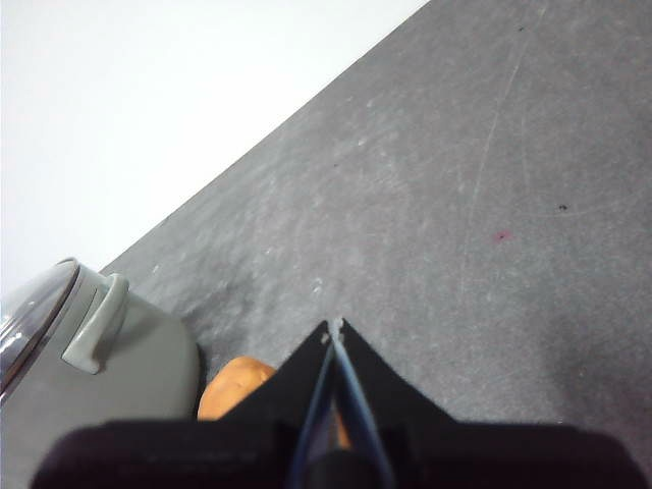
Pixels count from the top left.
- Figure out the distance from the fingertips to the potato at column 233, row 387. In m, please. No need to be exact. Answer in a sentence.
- Distance from the claw tips to the potato at column 233, row 387 is estimated at 0.15 m.
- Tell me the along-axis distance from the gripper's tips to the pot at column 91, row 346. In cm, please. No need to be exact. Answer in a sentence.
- The fingertips would come level with the pot at column 91, row 346 after a forward move of 14 cm.
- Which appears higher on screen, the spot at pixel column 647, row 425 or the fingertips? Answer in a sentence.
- In the photo, the fingertips appear higher than the spot at pixel column 647, row 425.
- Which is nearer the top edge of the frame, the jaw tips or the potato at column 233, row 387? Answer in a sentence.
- The jaw tips are closer to the top edge than the potato at column 233, row 387.
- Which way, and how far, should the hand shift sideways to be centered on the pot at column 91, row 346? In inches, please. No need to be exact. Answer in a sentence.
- The left/right gap between the gripper fingers and the pot at column 91, row 346 measures 6 in left.
